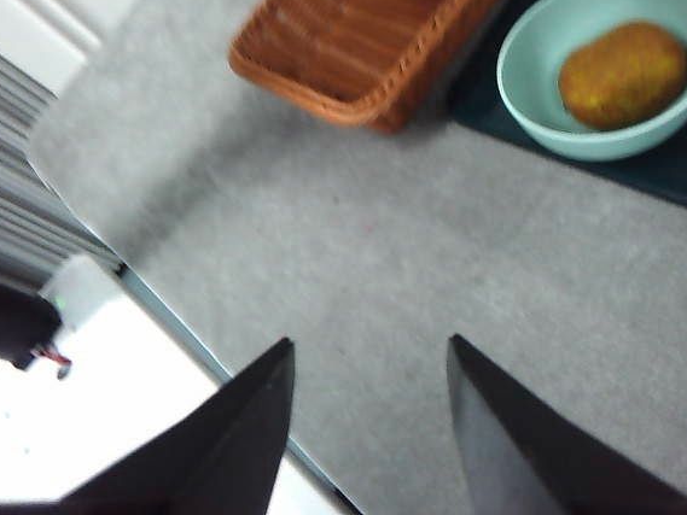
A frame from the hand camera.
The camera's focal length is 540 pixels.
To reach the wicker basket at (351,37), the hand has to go left.
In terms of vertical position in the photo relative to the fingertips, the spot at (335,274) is further up.
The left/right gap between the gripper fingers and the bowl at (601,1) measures 6 inches to the right.
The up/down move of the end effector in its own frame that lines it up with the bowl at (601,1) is 3 inches up.
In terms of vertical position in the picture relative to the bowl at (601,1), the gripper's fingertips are further down.
